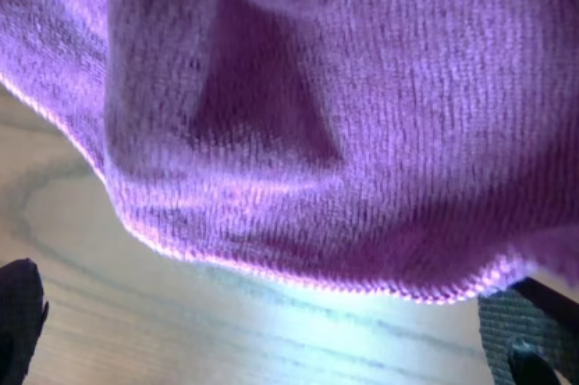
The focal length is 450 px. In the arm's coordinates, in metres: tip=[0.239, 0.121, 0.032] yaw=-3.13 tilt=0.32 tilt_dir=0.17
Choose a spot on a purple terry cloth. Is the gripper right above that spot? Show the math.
Purple terry cloth: at (363, 74)
Going straight down, the gripper lands at: (292, 213)
Gap right in the image ≈ 0.013 m
Gap up in the image ≈ 0.037 m
Image right, in the arm's axes = (cos(yaw), sin(yaw)) = (cos(-3.13), sin(-3.13)) = (-1.000, -0.012)
Image up, in the arm's axes = (-sin(yaw), cos(yaw)) = (0.012, -1.000)
Move = gap right × image right + gap up × image up = 0.013 × (-1.000, -0.012) + 0.037 × (0.012, -1.000) = (-0.013, -0.037) m
Target = tip + move = (0.239, 0.121) + (-0.013, -0.037) = (0.226, 0.084) m
Length of the move = √((-0.013)² + (-0.037)²) = 0.039 m
Lined up (within 0.02 m)? 0.039 ≥ 0.02, so no
